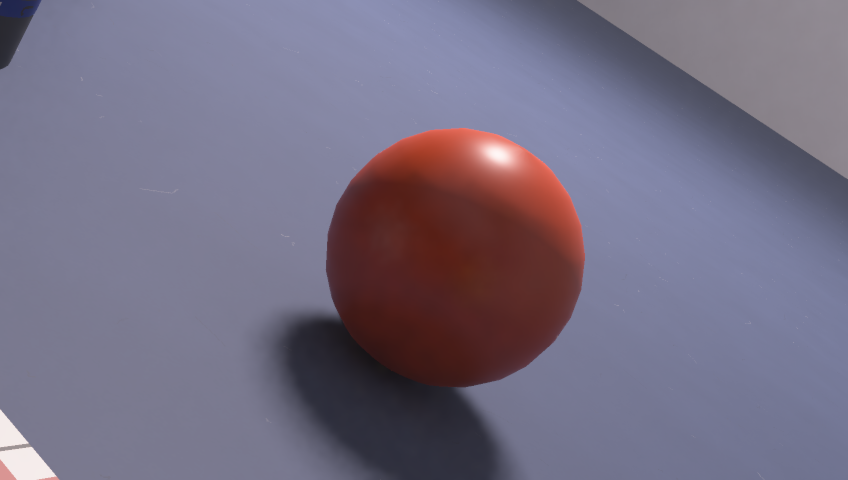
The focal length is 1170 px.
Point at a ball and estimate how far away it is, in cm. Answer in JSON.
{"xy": [455, 257], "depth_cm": 22.9}
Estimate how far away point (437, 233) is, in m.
0.230
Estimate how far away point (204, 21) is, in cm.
46.4
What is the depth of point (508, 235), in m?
0.231
